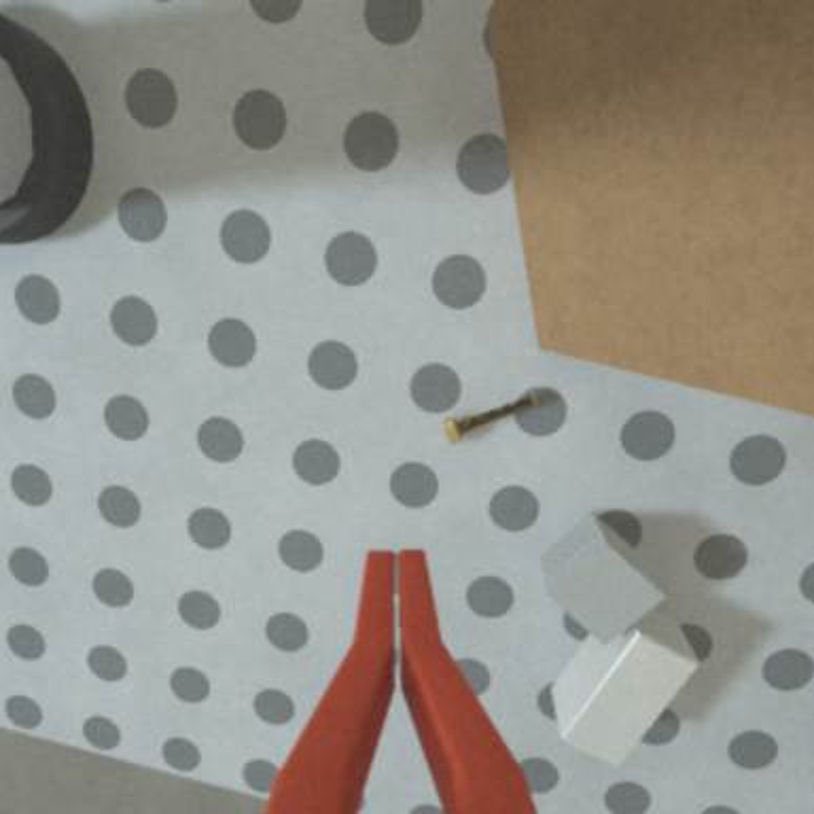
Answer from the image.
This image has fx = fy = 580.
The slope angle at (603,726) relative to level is 0 deg.
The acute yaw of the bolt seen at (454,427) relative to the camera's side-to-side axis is 24 deg.
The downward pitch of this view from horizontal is 75 deg.
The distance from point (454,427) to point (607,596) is 4 in.
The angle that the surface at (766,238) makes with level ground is 75 deg.
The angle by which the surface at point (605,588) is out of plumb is 90 deg.
